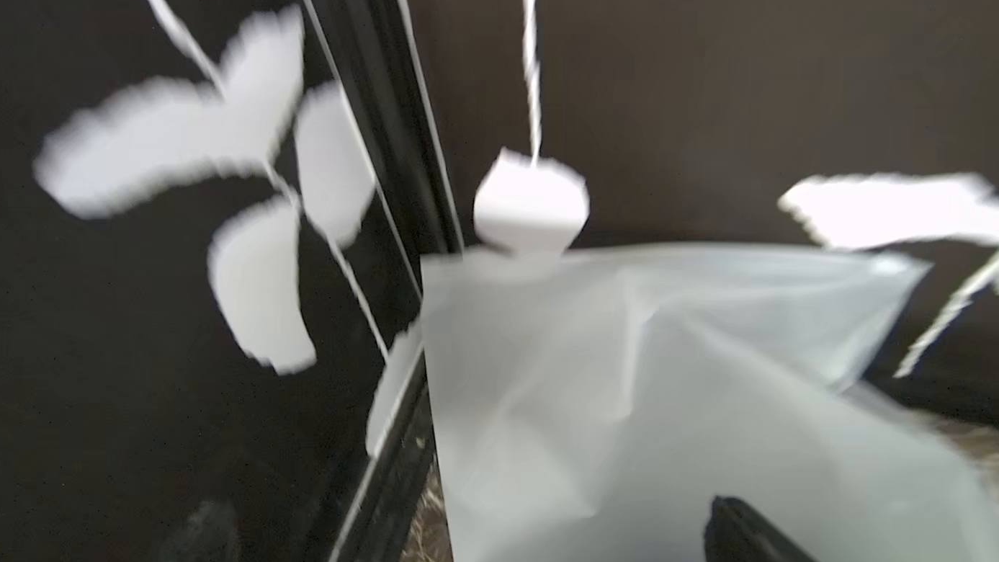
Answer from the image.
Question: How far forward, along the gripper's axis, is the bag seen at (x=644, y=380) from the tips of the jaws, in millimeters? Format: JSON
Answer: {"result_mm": 127}

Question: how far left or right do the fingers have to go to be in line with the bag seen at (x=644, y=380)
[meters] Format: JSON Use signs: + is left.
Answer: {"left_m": -0.092}

